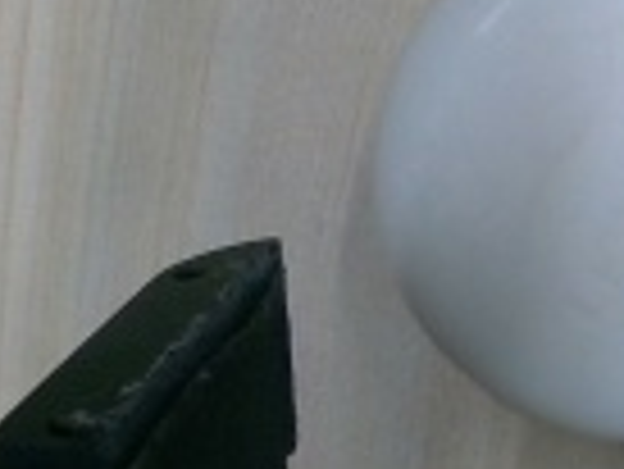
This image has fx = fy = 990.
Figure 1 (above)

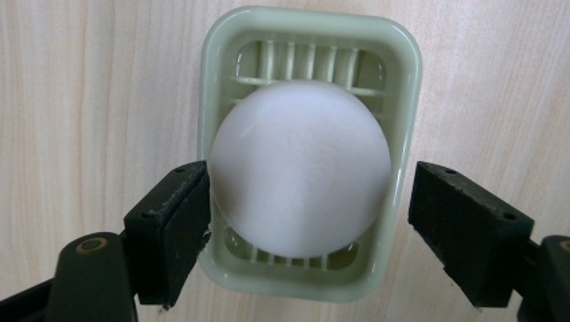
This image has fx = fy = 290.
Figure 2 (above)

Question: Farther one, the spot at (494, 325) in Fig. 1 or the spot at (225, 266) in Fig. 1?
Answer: The spot at (494, 325) in Fig. 1 is farther.

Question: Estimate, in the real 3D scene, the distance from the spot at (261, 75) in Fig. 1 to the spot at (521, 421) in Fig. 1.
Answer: approx 68 millimeters

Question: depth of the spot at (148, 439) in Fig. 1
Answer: Depth: 74 millimeters.

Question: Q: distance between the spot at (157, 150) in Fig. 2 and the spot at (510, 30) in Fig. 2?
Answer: Approximately 182 millimeters.

